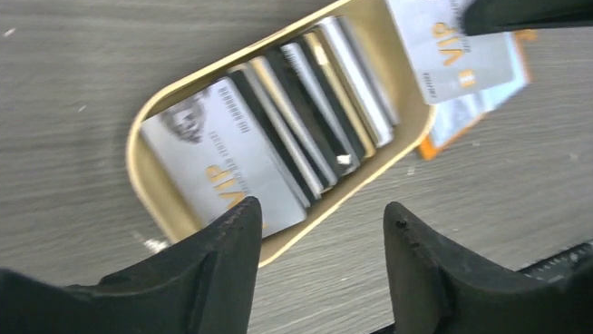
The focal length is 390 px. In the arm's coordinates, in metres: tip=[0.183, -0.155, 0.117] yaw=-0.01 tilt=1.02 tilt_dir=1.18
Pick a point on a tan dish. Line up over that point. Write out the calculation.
Tan dish: at (360, 6)
Where the gripper would land: (234, 194)
Gap right in the image ≈ 0.068 m
Gap up in the image ≈ 0.118 m
Image right, in the arm's axes = (cos(yaw), sin(yaw)) = (cos(-0.01), sin(-0.01)) = (1.000, -0.010)
Image up, in the arm's axes = (-sin(yaw), cos(yaw)) = (0.010, 1.000)
Move = gap right * image right + gap up * image up = 0.068 * (1.000, -0.010) + 0.118 * (0.010, 1.000) = (0.069, 0.117) m
Target = tip + move = (0.183, -0.155) + (0.069, 0.117) = (0.252, -0.038) m
Length of the move = sqrt(0.069^2 + 0.117^2) = 0.136 m
Lined up before moving (within 0.02 m)? 0.136 >= 0.02, so no
